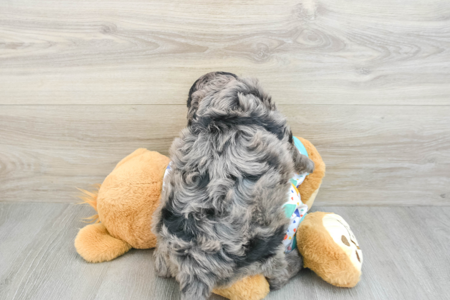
the tan plush bear at 143,197 → the surface at 88,185 length: 17.7cm.
dist the surface at 337,19 to the curly gray puppy at 228,189: 31.6cm.
viewer distance to the curly gray puppy at 228,189: 43.9cm.
